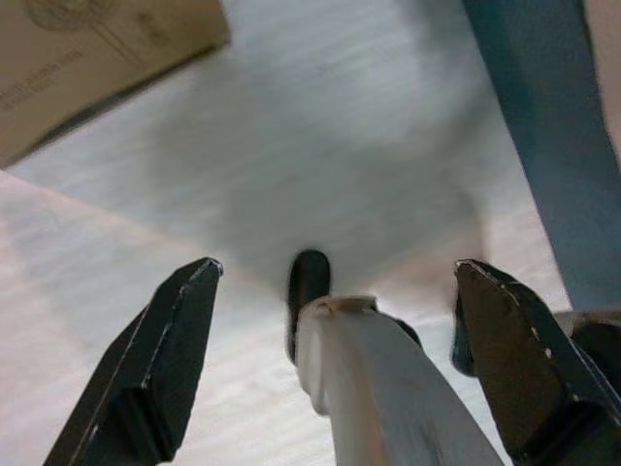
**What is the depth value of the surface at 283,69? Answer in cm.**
64.9

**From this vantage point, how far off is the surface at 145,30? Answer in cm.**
48.6

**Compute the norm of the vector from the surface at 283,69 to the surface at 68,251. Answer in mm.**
465

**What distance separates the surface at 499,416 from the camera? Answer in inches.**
3.5

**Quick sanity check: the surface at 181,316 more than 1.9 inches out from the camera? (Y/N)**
Y.

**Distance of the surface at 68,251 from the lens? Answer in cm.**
64.4

